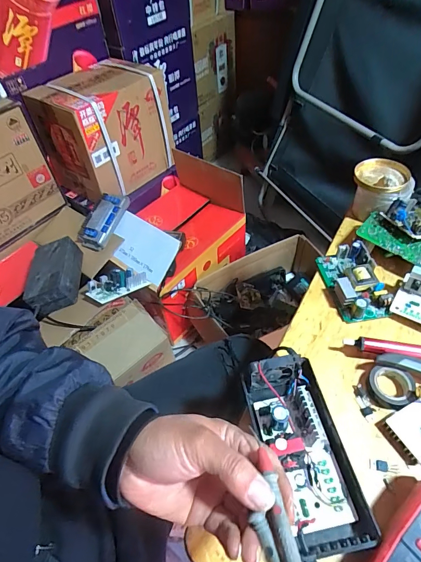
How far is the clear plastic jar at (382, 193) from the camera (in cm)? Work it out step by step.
Endpoints: (353, 180), (415, 181)
Actual span ≈ 10.4 cm
Span in pixels = sqrt((415 - 353)^2 + (181 - 180)^2) = 62 px
Focal length ≈ 340 px
Depth = focal length * actual span / span in pixels = 340 * 10.4 / 62 = 57.0 cm
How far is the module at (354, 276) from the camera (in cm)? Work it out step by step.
Endpoints: (339, 245), (376, 319)
Actual span ≈ 11.9 cm
Span in pixels = sqrt((376 - 339)^2 + (319 - 245)^2) = 83 px
Depth = focal length * actual span / span in pixels = 340 * 11.9 / 83 = 48.7 cm
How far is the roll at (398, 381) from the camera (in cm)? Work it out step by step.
Endpoints: (367, 387), (416, 387)
Actual span ≈ 5.7 cm
Span in pixels = 416 - 367 = 49 px
Depth = focal length * actual span / span in pixels = 340 * 5.7 / 49 = 39.6 cm
